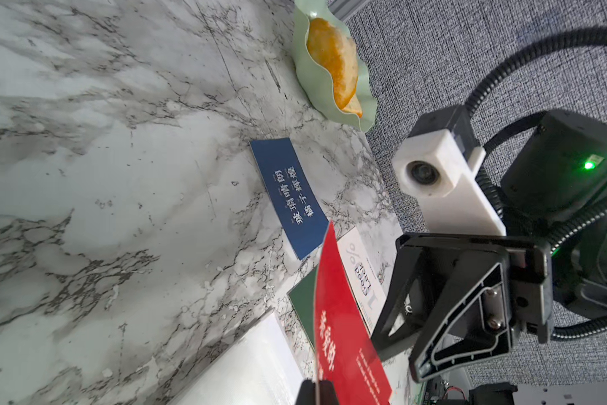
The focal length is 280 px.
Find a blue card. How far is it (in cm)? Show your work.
Pixel: (289, 194)
Endpoints: (268, 139), (315, 247)
Size in pixels = √((315 − 268)² + (247 − 139)²) = 118 px
Actual size ≈ 14.0 cm
Depth = focal length × actual size / size in pixels = 280 × 14.0 / 118 = 33.2 cm
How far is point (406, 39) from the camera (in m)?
0.608
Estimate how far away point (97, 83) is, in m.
0.207
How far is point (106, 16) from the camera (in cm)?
22.7
